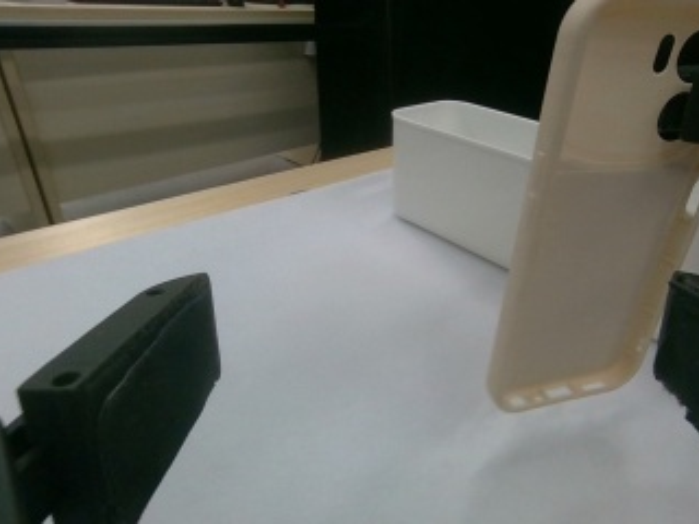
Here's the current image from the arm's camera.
case (x, y) - [612, 219]
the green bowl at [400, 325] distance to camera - green bowl not found
the point at [643, 118] ↔ the point at [29, 116] distance - 56.8 inches
